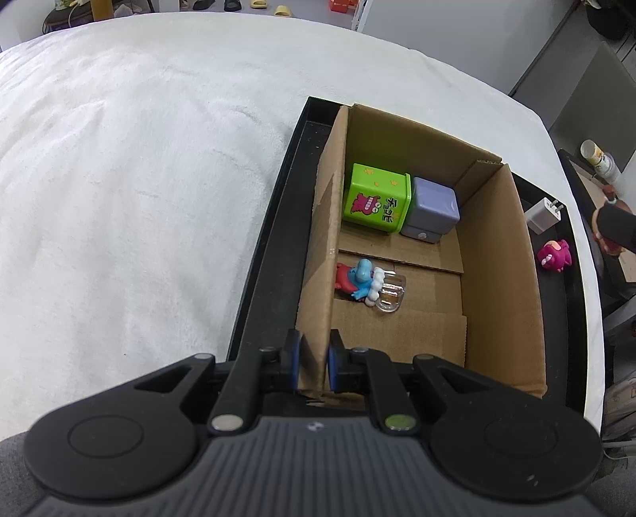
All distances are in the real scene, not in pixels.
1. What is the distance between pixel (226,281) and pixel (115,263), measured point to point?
100 mm.
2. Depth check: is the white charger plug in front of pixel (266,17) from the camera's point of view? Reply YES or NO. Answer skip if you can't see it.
YES.
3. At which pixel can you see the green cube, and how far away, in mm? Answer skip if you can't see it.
(376,199), 214 mm
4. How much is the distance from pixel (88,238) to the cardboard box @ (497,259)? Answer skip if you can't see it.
347 mm.
